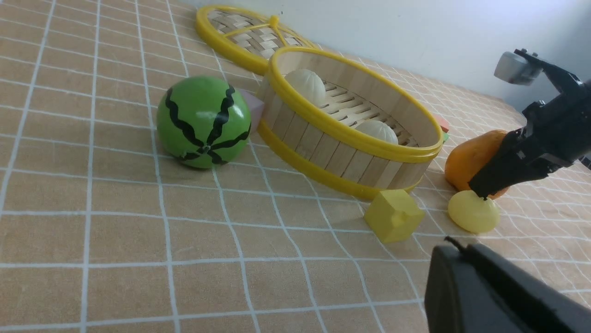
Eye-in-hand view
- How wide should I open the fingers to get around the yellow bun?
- 3.9 cm.
